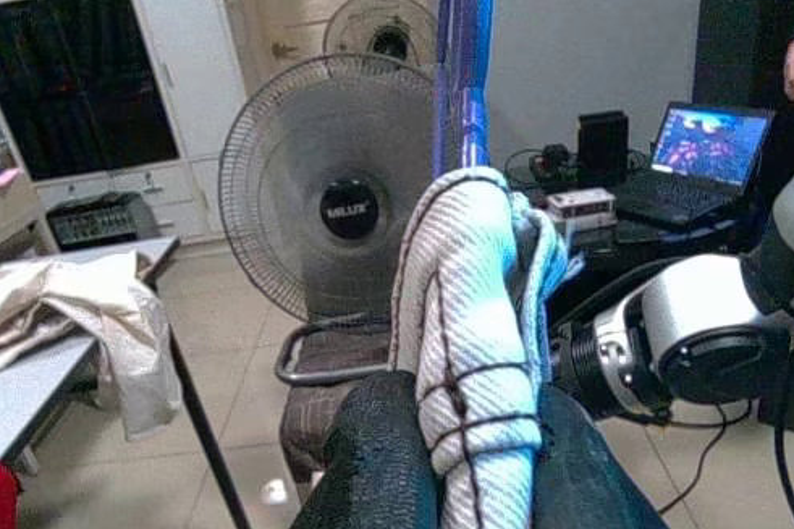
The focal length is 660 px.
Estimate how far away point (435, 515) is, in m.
0.07
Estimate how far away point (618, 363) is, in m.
0.37
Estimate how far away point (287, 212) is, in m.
1.08
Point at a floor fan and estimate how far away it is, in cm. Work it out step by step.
Position in the image: (343, 204)
Edge pixels: (325, 55), (325, 319)
Size in pixels = 319 - 55 = 264 px
Actual size ≈ 43.1 cm
Depth = focal length * actual size / size in pixels = 660 * 43.1 / 264 = 107.8 cm
